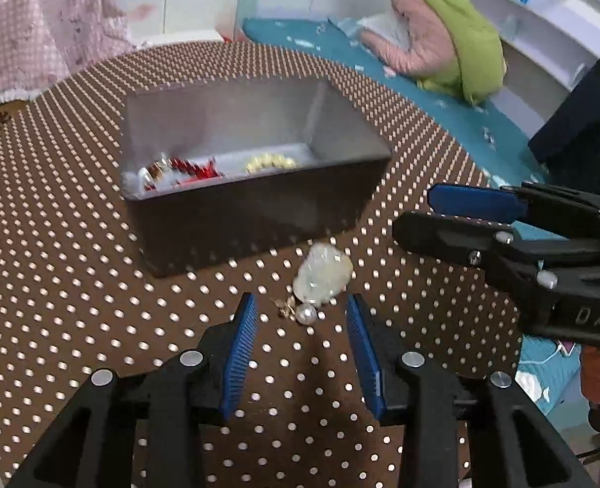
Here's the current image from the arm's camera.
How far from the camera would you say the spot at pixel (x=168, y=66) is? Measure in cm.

30.3 centimetres.

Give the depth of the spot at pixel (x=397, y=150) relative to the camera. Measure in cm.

27.9 centimetres.

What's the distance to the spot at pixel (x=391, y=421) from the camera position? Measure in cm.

6.4 centimetres.

